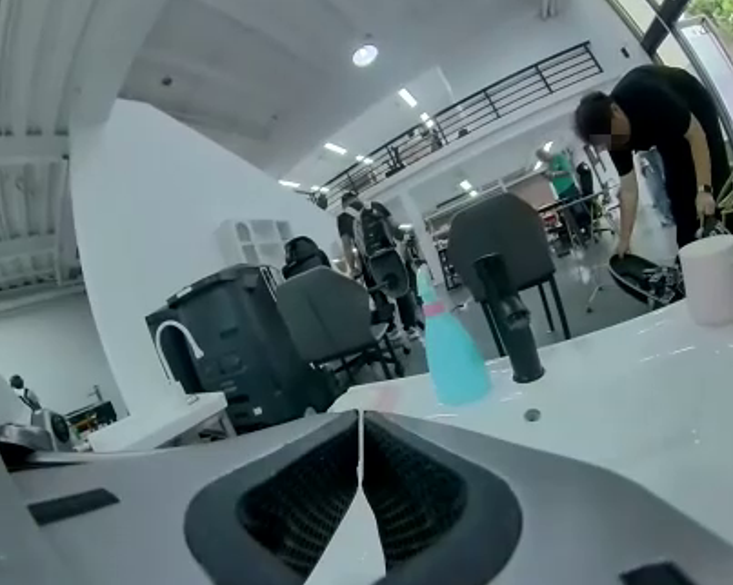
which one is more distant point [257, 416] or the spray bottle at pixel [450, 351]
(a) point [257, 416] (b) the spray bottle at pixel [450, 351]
a
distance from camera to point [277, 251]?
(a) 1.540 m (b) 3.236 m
b
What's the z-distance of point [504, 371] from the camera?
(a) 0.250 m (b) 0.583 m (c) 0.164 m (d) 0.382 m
d
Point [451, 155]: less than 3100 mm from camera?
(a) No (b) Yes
a
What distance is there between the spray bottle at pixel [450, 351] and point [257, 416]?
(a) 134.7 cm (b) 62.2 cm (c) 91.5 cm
a
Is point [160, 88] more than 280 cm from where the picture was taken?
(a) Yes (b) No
a
